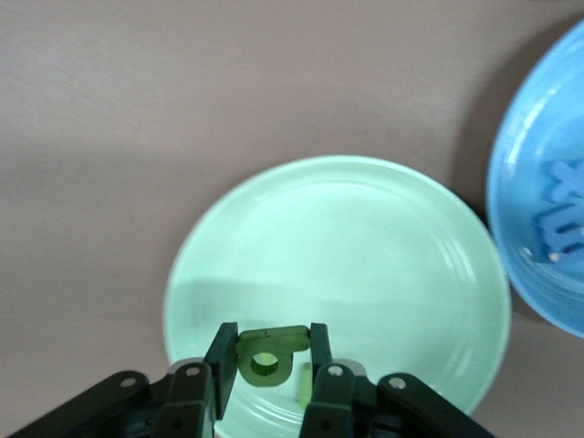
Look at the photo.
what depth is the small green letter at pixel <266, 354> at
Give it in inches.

6.3

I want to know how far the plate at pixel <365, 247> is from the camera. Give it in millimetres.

218

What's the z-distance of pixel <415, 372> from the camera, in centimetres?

23.4

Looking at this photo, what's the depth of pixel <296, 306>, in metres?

0.225

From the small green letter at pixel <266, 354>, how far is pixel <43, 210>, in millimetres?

167

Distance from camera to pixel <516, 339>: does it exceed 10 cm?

Yes.

